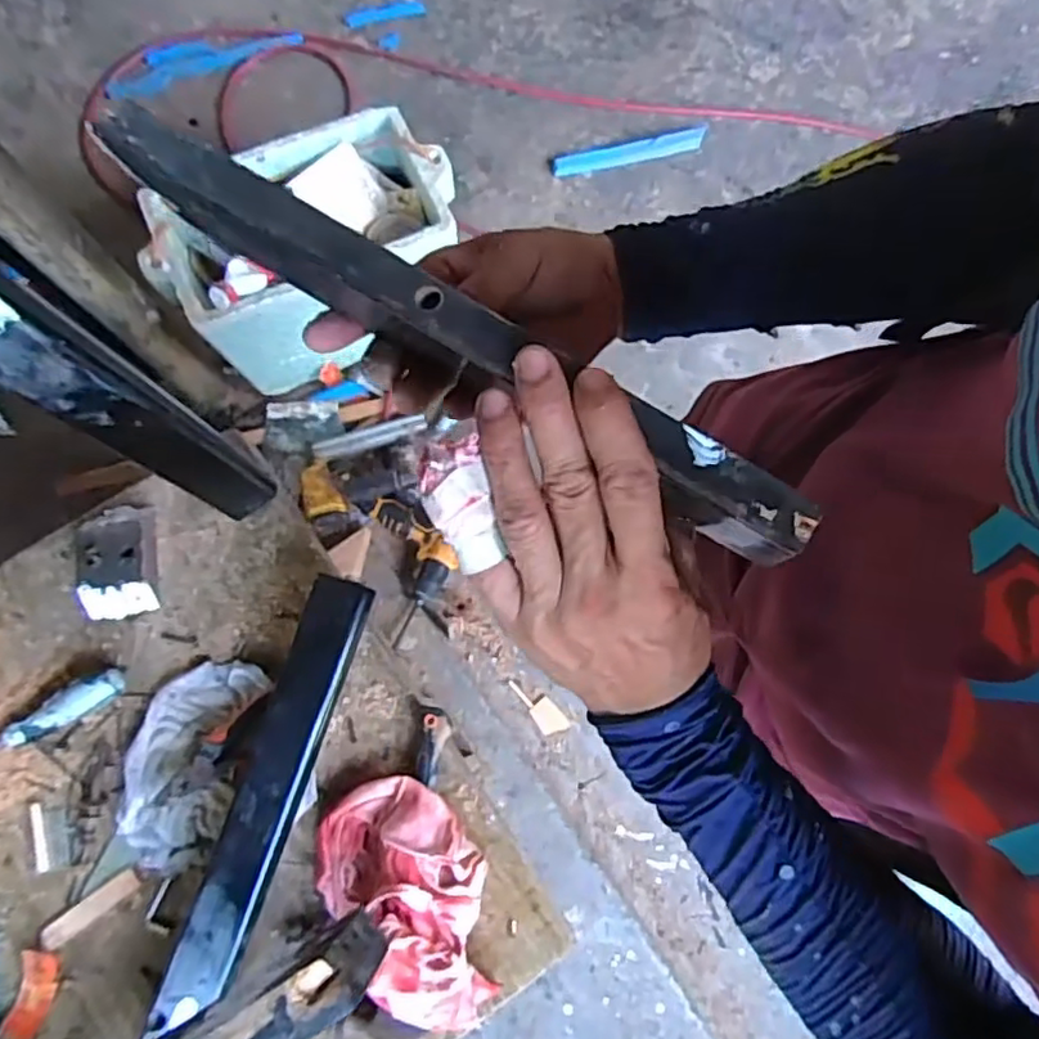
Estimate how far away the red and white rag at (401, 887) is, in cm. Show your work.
Edges: (358, 786), (476, 1025)
Real size ≈ 22.6 cm
Apparent size = sqrt((476 - 358)^2 + (1025 - 786)^2) = 267 px
Focal length ≈ 740 px
Distance from the camera = focal length * real size / apparent size = 740 * 22.6 / 267 = 62.6 cm
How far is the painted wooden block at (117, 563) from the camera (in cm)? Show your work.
Edges: (118, 505), (118, 621)
Real size ≈ 11.2 cm
Apparent size = 621 - 505 = 116 px
Distance from the camera = focal length * real size / apparent size = 740 * 11.2 / 116 = 71.4 cm
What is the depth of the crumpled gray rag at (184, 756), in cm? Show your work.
Edges: (217, 661), (145, 873)
Real size ≈ 20.1 cm
Apparent size = sqrt((217 - 145)^2 + (873 - 661)^2) = 224 px
Distance from the camera = focal length * real size / apparent size = 740 * 20.1 / 224 = 66.4 cm
